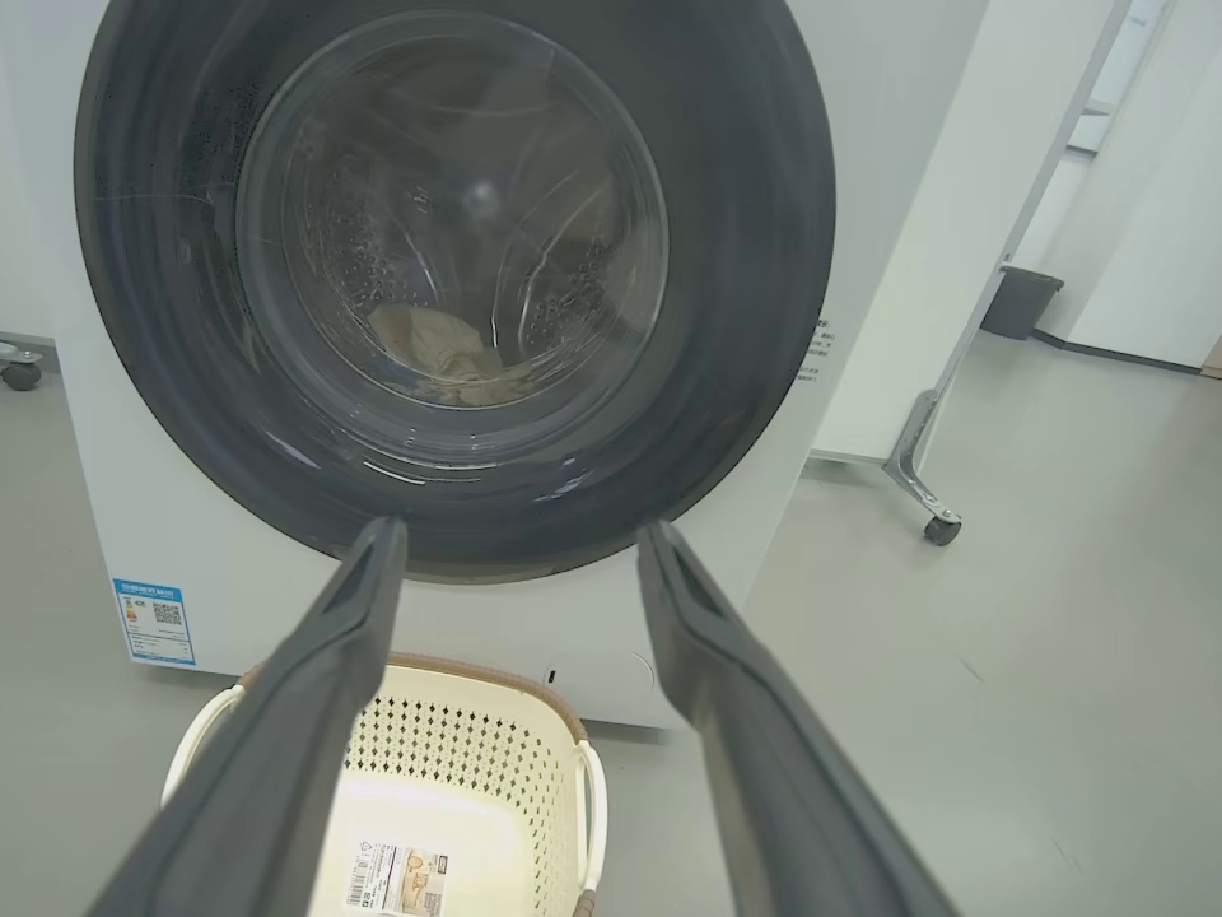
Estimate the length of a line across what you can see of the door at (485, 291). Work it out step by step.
Real span: about 47.5 cm
Opposite edges: (93, 291), (822, 291)
Apparent span = 822 - 93 = 729 px
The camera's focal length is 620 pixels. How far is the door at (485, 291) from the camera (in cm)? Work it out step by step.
Depth = focal length * real span / apparent span = 620 * 47.5 / 729 = 40.4 cm
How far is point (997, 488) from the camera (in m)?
1.38
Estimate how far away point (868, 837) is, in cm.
5.6
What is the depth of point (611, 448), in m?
0.47
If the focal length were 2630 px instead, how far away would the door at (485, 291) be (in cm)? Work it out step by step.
Depth = focal length * real span / apparent span = 2630 * 47.5 / 729 = 171.4 cm
